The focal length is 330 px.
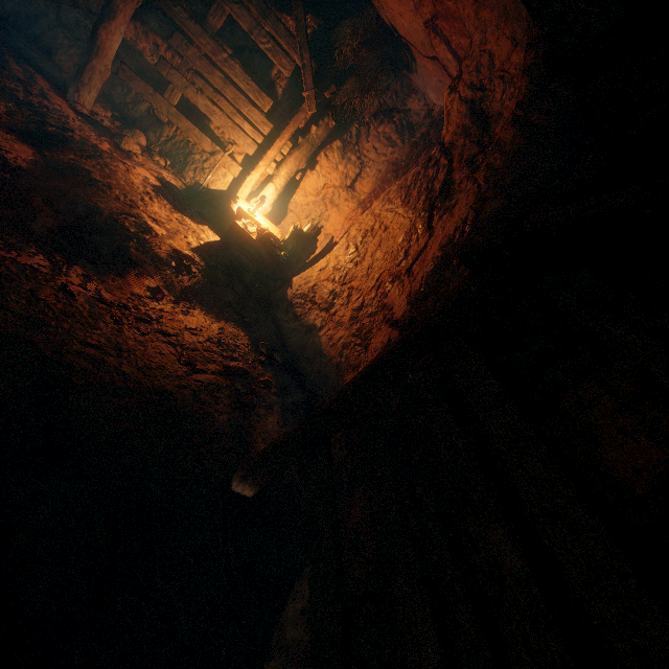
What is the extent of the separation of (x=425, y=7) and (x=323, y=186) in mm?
3581

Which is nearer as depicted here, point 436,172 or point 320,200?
point 436,172

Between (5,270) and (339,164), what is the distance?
6.15m

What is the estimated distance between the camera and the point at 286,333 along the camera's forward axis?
18.0 ft

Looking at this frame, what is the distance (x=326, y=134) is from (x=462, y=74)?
2.98 metres

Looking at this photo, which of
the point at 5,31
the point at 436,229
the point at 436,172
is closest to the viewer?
the point at 436,229

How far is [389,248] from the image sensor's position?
451cm

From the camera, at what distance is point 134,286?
3895mm

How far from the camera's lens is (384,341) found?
11.3 feet

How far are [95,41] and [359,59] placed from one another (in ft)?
14.2

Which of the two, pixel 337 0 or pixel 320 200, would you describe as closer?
pixel 337 0

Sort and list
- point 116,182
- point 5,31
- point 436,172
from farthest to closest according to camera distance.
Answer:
1. point 5,31
2. point 116,182
3. point 436,172

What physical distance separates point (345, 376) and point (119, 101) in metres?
7.33

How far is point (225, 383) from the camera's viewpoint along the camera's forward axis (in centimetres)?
391

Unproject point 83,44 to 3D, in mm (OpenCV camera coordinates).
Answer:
(-4683, -5403, 6230)

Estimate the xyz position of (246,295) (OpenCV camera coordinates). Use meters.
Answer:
(-1.45, -0.64, 5.49)

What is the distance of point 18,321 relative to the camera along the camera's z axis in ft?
8.73

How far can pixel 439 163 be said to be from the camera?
426cm

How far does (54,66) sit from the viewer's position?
6.27 metres

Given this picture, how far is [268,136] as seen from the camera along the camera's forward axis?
661 cm

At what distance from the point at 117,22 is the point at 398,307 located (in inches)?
259

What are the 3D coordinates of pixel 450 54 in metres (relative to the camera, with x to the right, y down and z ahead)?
(1.64, -3.97, 4.75)
